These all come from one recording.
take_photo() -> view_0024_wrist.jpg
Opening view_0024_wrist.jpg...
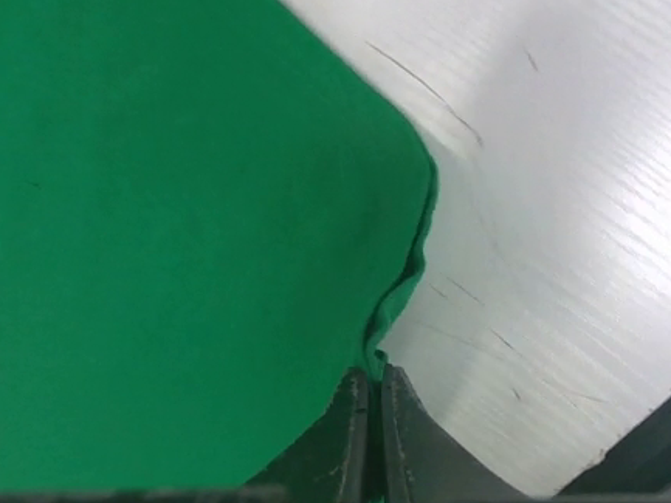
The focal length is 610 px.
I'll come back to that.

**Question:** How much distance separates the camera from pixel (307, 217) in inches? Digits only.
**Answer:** 8.7

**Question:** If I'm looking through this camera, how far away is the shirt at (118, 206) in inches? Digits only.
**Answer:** 9.7

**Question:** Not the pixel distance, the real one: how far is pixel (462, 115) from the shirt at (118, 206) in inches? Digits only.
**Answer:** 5.4

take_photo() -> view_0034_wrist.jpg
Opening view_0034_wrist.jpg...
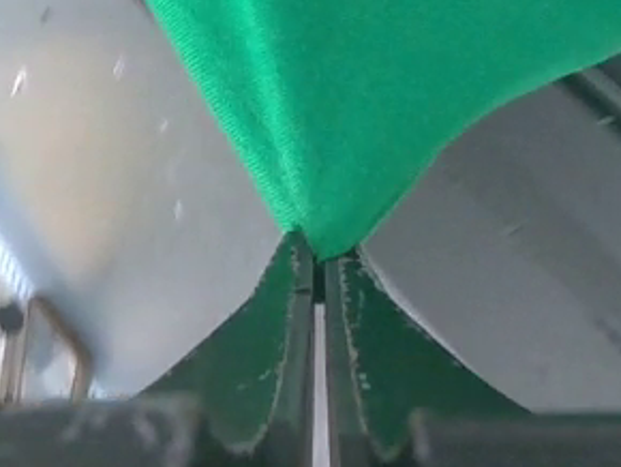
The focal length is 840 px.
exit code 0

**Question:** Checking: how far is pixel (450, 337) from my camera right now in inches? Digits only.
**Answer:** 14.0

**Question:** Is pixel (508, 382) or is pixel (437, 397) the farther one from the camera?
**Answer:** pixel (508, 382)

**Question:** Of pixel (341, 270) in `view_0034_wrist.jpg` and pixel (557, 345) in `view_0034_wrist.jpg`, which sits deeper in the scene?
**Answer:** pixel (557, 345) in `view_0034_wrist.jpg`

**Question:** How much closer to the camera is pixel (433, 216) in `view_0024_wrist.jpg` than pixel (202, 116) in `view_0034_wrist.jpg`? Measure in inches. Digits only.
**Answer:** 8.6

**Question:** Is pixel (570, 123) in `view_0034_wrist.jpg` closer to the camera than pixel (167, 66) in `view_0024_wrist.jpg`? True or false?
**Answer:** false

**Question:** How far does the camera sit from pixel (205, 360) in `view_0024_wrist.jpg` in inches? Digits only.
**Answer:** 10.1

